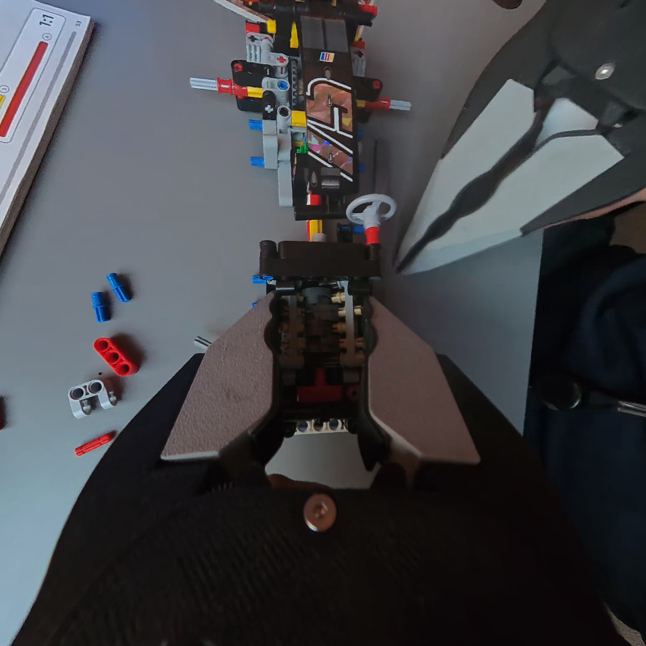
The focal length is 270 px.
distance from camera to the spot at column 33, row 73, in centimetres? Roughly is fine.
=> 15 cm
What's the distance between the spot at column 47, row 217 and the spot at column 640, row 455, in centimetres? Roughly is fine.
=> 39 cm
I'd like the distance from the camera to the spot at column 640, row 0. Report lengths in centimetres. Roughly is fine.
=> 10 cm
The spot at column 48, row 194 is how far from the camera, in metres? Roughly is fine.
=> 0.15 m
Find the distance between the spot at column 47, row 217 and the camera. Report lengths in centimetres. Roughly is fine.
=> 15 cm
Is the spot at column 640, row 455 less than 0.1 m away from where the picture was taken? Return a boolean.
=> false
